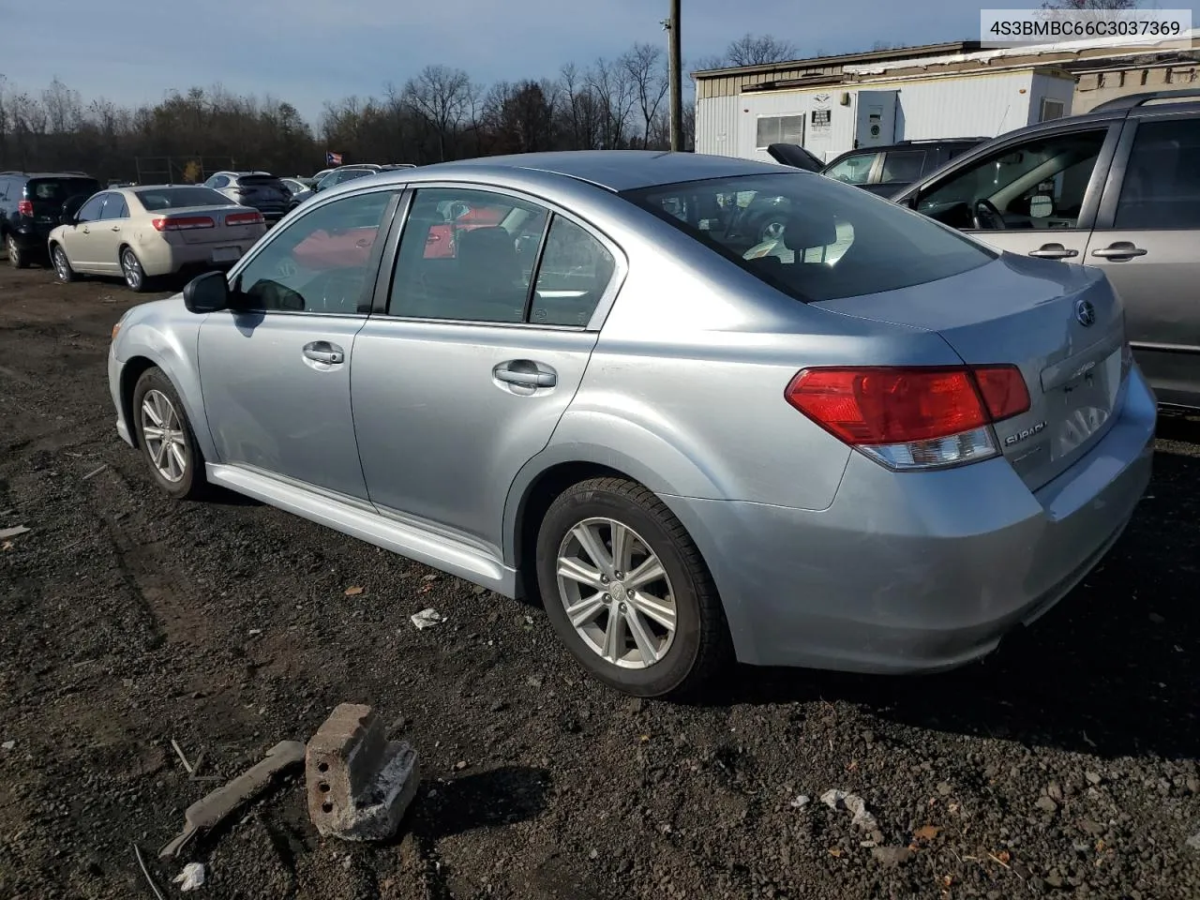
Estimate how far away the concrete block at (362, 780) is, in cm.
246.9
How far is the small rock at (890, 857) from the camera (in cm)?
234.6
